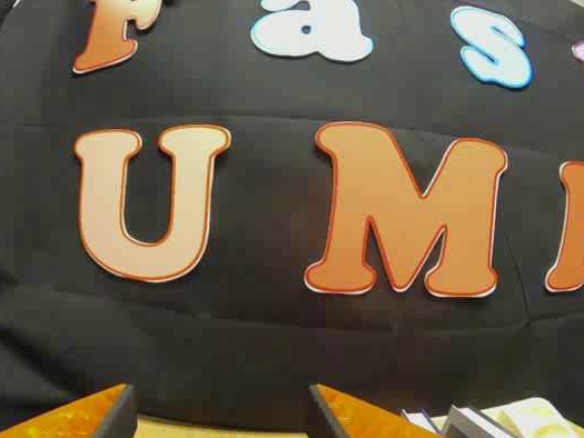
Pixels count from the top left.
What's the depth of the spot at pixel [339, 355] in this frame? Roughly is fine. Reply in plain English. Approximately 60 centimetres.
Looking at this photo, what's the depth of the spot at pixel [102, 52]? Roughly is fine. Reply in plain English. It's about 59 centimetres away.
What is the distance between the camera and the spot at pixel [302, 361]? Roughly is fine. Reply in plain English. The depth is 60 centimetres.
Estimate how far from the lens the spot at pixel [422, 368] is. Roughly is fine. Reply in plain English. Somewhere near 62 centimetres.
